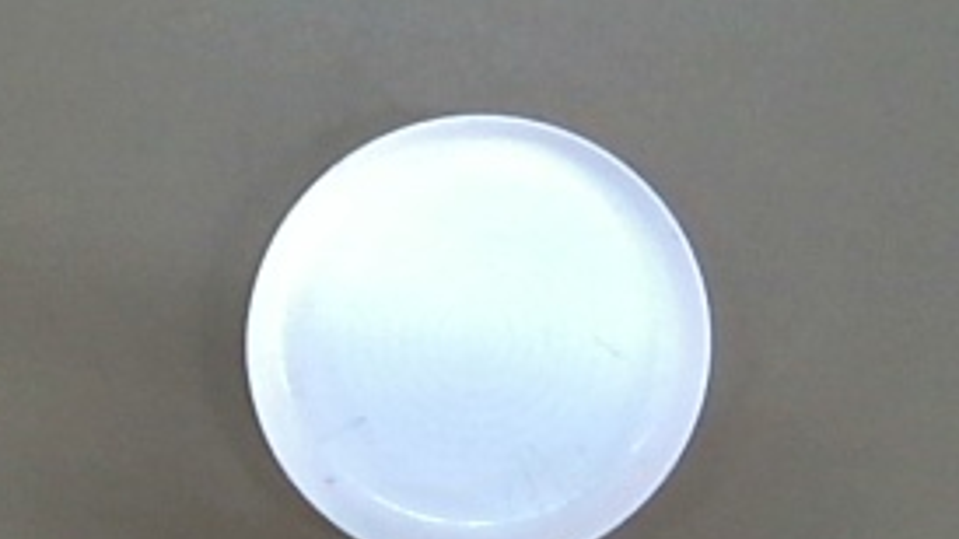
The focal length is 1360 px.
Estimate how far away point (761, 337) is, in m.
0.558
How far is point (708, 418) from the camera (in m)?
0.562
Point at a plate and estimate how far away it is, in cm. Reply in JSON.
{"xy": [477, 344], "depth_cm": 55.6}
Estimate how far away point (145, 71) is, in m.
0.549
